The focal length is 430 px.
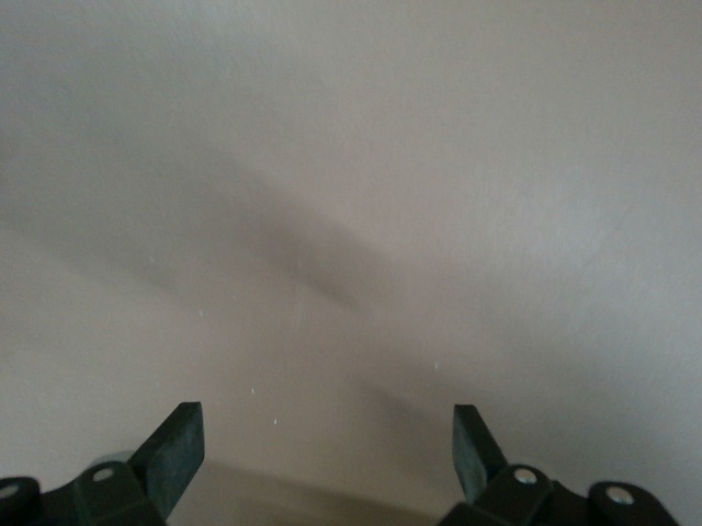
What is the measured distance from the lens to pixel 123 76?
0.224 m

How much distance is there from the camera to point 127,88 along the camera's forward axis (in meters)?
0.225

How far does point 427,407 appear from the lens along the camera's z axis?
26.5 centimetres

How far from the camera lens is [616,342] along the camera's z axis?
0.248 metres

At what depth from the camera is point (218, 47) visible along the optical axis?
218 millimetres

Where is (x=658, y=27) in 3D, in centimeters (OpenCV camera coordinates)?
(14.7, -11.6, 20.4)

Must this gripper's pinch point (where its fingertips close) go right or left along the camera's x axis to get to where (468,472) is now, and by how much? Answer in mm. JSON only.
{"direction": "right", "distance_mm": 45}

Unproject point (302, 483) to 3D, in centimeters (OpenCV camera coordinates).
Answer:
(-3.5, 14.7, 28.6)

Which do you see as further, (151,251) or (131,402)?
(131,402)

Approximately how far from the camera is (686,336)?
0.801ft

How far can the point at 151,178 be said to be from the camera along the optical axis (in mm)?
237

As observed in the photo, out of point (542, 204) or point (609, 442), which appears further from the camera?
point (609, 442)

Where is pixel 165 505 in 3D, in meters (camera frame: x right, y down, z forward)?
(-0.055, 0.070, 0.123)

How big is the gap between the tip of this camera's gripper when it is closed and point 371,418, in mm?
113

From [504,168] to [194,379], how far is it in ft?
0.736

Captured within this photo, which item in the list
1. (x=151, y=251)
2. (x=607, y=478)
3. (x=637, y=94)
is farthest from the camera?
(x=607, y=478)

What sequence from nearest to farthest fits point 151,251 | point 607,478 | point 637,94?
point 637,94
point 151,251
point 607,478

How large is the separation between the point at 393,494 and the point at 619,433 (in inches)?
5.88

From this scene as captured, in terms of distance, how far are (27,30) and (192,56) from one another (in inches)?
3.43

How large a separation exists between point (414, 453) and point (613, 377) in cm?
13.1

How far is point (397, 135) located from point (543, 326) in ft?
0.453

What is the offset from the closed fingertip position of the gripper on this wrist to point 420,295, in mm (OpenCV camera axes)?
(49, -46, 82)

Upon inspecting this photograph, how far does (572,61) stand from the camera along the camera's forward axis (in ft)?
0.689

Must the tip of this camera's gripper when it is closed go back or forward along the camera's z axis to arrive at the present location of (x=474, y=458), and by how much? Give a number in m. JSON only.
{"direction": "back", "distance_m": 0.042}

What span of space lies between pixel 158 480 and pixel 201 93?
187 millimetres

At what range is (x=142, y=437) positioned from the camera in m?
0.284

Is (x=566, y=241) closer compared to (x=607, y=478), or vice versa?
(x=566, y=241)
